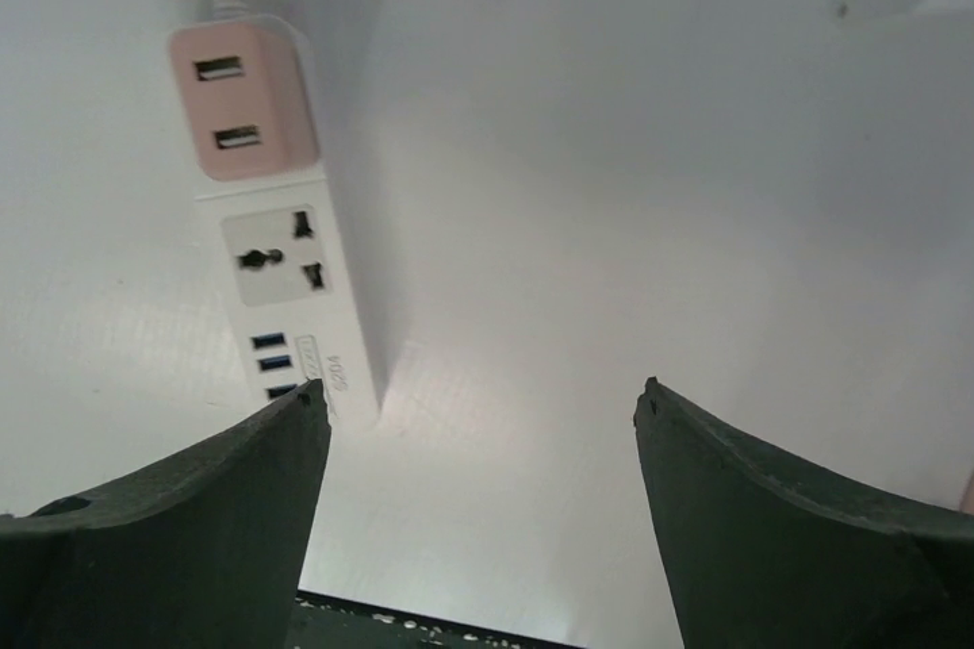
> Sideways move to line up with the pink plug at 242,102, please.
Left by 6.5 cm.
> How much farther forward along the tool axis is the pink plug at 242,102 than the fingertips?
6.5 cm.
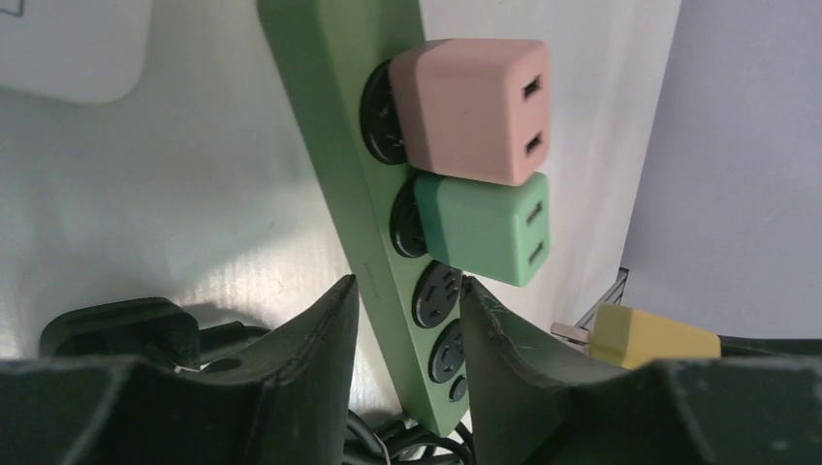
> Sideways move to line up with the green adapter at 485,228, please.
Right by 2.7 cm.
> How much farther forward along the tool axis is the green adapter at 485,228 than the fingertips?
1.3 cm.
